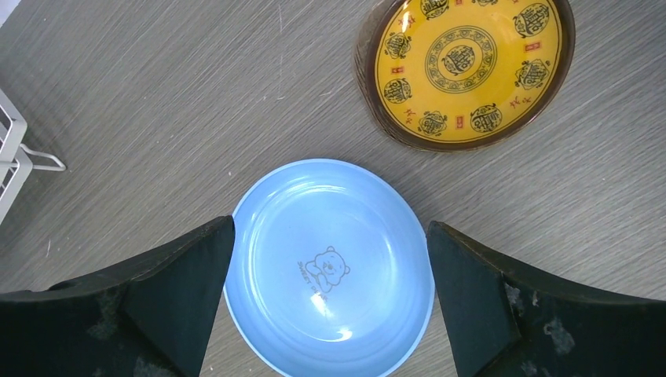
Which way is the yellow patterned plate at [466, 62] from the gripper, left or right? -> Right, I think.
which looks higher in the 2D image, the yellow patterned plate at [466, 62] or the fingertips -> In the 2D image, the yellow patterned plate at [466, 62] appears higher than the fingertips.
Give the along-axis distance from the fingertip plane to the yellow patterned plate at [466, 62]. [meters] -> Still 0.167 m.
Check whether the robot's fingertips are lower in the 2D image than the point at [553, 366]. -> No.
